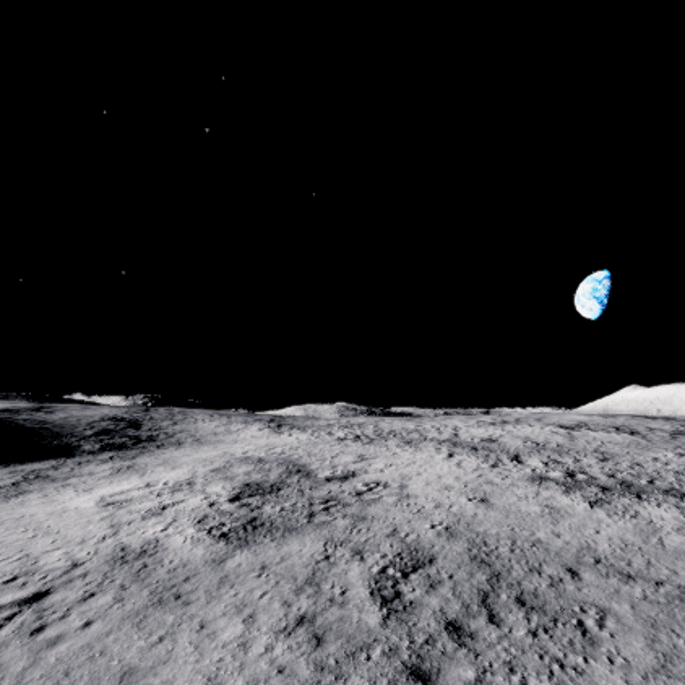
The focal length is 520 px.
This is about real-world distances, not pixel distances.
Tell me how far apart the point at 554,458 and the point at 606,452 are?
522 centimetres

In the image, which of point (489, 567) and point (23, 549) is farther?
point (23, 549)

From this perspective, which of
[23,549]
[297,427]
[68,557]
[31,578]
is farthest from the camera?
[297,427]

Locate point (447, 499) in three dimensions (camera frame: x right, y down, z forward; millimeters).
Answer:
(4675, 7190, 22467)

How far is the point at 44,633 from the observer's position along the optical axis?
11.0 metres

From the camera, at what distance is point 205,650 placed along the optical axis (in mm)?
10259

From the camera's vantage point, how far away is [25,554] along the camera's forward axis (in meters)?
16.3

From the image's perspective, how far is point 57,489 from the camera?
2881cm

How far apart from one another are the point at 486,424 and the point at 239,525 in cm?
4646

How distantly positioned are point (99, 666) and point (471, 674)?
7464mm

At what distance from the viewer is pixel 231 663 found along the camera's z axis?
32.1ft

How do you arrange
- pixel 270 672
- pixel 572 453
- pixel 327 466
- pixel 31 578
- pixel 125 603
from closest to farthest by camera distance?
pixel 270 672 → pixel 125 603 → pixel 31 578 → pixel 327 466 → pixel 572 453

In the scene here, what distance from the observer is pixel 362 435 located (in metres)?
52.3

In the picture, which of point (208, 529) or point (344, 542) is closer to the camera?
point (344, 542)

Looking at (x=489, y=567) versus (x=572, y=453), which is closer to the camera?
(x=489, y=567)

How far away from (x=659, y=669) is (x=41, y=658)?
12.5 metres

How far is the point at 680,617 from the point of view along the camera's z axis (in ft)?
37.0

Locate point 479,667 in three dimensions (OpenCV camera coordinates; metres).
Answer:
(2.72, 6.51, 9.49)

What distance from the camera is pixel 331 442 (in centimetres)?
4790

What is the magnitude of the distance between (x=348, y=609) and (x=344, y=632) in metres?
1.09

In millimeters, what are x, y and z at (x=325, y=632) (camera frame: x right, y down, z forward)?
(-391, 6622, 10926)

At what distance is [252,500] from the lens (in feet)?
76.0

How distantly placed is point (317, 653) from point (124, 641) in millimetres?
4332
